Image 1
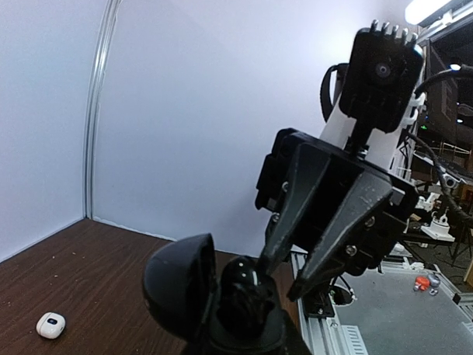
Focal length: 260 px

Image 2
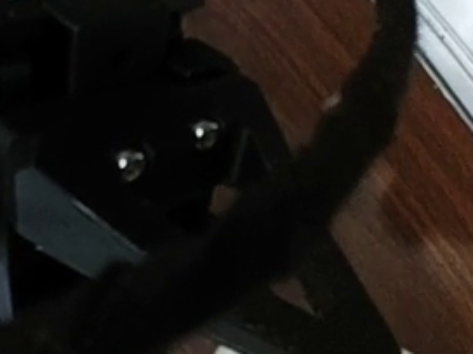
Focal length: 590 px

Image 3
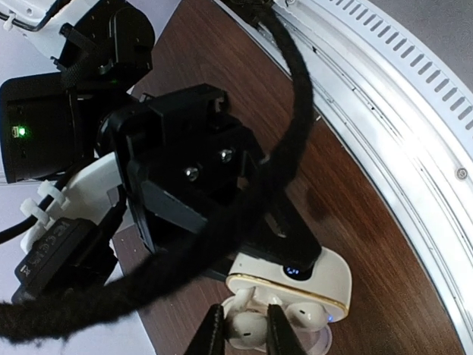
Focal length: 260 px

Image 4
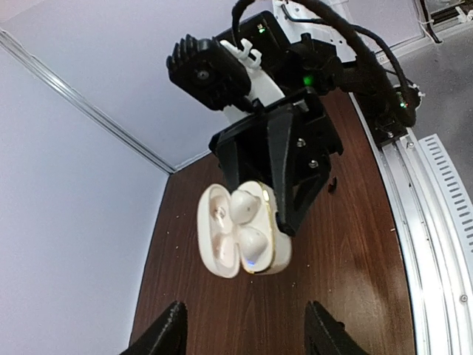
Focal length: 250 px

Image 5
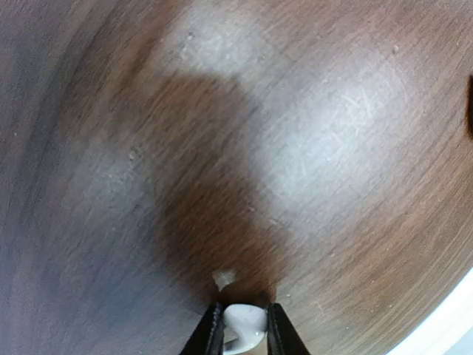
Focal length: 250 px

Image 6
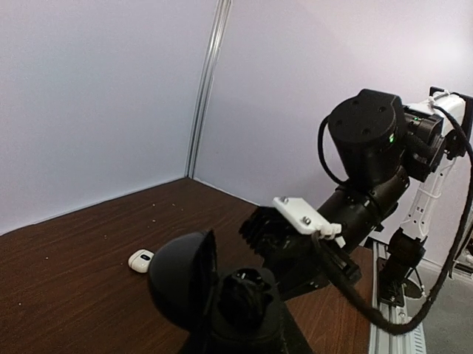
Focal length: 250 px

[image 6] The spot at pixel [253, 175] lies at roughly 0.872 metres from the camera.
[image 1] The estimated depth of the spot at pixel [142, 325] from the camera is 0.399 metres.
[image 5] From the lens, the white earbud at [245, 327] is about 0.086 metres away.
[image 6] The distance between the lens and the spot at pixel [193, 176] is 0.988 metres.
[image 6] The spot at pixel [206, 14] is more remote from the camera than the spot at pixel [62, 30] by 0.375 metres.
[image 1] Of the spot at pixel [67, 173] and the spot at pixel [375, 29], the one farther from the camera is the spot at pixel [67, 173].
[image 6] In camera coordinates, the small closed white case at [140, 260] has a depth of 0.409 metres.
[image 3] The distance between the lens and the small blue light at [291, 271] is 0.096 metres.
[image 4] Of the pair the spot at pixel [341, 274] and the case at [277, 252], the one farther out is the spot at pixel [341, 274].
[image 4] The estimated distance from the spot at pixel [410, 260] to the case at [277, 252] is 0.288 metres.
